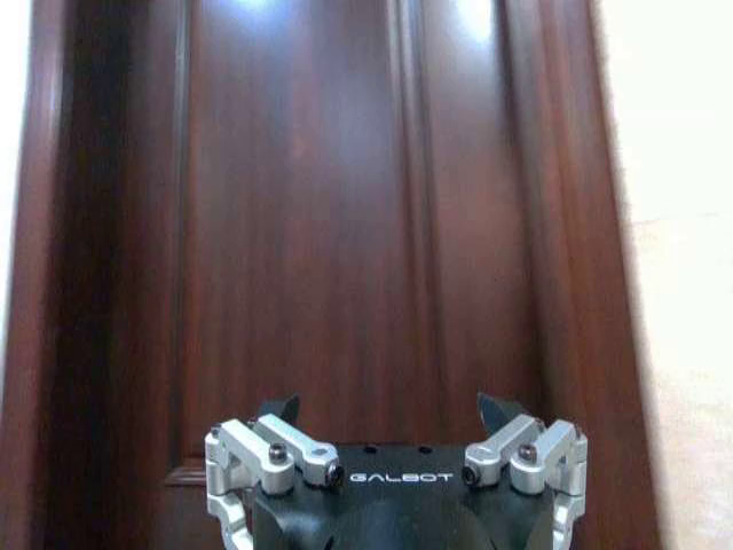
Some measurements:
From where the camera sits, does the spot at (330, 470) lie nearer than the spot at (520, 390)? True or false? True.
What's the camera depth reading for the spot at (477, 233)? 0.47 meters.
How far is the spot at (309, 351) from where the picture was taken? 0.51 meters.
